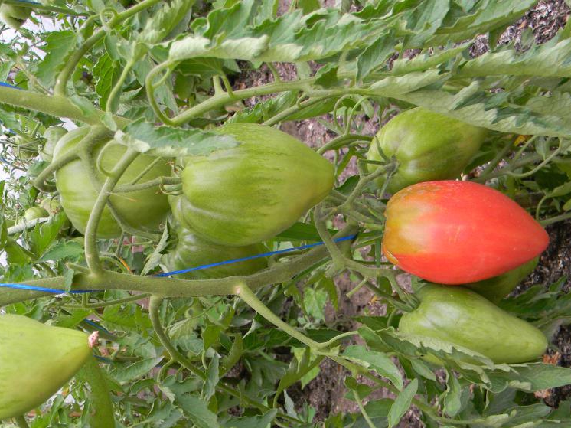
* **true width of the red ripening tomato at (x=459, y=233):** 6.2 centimeters.
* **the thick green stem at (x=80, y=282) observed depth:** 46.6 centimeters.
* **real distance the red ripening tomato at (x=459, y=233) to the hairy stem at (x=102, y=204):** 21.2 centimeters.
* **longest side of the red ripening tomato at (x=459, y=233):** 9.8 centimeters.
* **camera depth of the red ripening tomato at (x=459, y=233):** 47.7 centimeters.
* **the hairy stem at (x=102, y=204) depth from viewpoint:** 42.9 centimeters.
